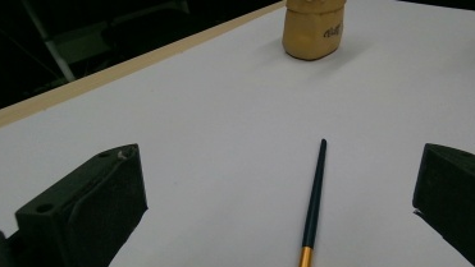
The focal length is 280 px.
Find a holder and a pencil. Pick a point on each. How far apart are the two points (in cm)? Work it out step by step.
Holder: pixel (314, 30), depth ≈ 34.2 cm
Pencil: pixel (313, 211), depth ≈ 19.2 cm
Gap across the image ≈ 19.6 cm
Depth gap = 34.2 − 19.2 = 15.0 cm
Straight-line distance = √(gap across the image² + depth gap²) = √(19.6² + 15.0²) = 24.7 cm
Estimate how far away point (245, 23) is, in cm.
50.0
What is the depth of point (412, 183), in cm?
20.9
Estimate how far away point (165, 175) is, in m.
0.233
